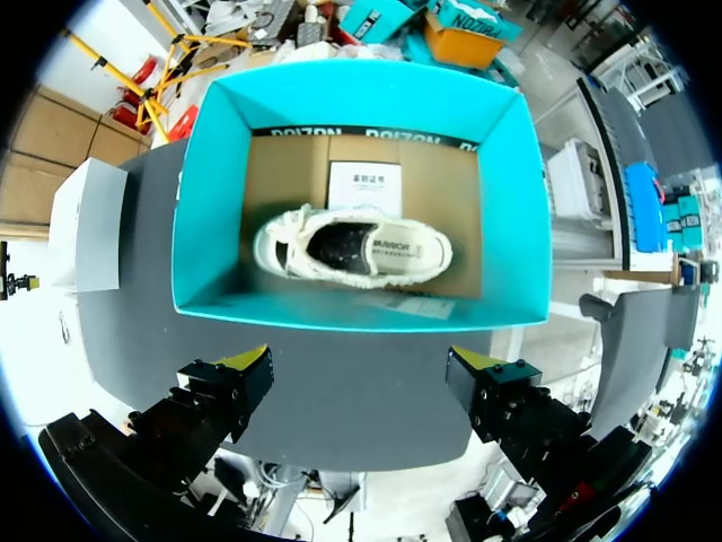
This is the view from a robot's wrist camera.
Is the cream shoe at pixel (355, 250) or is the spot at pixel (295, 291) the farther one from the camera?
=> The more distant is the spot at pixel (295, 291).
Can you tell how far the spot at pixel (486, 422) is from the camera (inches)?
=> It's about 2.7 in away.
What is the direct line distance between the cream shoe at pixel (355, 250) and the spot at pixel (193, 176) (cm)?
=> Approximately 21.0 cm.
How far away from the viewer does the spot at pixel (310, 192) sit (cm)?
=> Approximately 34.6 cm.
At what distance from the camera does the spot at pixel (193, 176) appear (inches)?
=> 8.2 in.
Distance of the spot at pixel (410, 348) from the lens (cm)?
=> It's roughly 35.1 cm from the lens.
